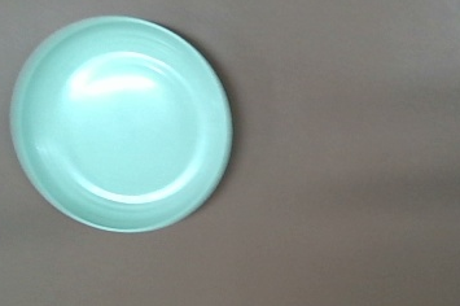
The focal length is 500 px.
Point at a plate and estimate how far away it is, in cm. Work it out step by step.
Pixel: (122, 112)
Edges: (11, 124), (231, 124)
Apparent size = 231 - 11 = 220 px
Real size: about 20.3 cm
Distance = focal length * real size / apparent size = 500 * 20.3 / 220 = 46.1 cm
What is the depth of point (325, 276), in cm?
52.0
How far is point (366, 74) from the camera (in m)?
0.480
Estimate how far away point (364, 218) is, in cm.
50.8
